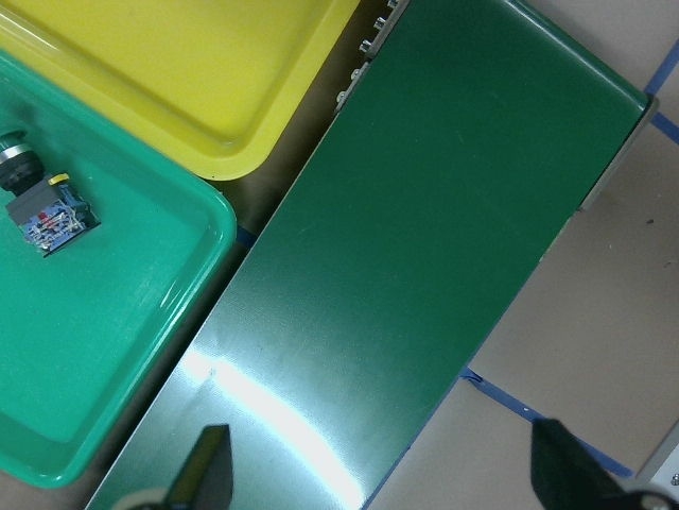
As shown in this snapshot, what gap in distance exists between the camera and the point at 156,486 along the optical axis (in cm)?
30.9

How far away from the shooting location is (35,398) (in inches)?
14.05

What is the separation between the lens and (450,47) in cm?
27.7

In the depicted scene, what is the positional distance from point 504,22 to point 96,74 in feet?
0.820

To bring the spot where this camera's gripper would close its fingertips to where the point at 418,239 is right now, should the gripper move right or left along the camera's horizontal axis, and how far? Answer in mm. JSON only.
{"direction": "right", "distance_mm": 34}

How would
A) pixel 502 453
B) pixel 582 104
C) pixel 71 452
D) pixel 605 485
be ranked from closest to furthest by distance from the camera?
pixel 605 485, pixel 582 104, pixel 71 452, pixel 502 453

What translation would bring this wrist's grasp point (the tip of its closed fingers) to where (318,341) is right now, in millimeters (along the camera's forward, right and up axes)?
(139, -26, 5)

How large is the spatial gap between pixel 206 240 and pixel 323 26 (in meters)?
0.157

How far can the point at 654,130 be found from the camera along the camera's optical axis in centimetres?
36.1

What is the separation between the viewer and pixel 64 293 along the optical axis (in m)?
0.345

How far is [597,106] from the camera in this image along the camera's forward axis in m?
0.287

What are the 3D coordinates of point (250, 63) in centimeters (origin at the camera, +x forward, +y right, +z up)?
(32.9, -6.1, 12.8)

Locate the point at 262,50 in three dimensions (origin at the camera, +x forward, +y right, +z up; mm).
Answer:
(329, -53, 136)

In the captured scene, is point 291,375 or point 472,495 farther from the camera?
point 472,495

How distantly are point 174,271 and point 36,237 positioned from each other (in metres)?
0.086

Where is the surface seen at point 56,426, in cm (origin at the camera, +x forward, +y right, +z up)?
(36.2, -21.0, -12.6)

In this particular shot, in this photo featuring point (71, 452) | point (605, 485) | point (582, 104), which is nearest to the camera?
point (605, 485)

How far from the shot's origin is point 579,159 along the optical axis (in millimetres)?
292

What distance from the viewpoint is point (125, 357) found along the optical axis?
1.165 feet

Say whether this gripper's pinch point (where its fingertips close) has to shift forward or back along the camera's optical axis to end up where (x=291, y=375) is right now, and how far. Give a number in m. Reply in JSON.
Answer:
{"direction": "forward", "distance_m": 0.142}

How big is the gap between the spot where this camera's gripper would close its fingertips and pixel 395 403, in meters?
0.155

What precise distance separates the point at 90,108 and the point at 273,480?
0.258 meters

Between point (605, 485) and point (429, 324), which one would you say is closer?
point (605, 485)

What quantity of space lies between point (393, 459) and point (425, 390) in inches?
1.99

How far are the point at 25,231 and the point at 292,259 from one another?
0.562 ft

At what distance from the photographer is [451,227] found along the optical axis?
0.294 meters

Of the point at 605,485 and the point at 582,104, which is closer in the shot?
the point at 605,485
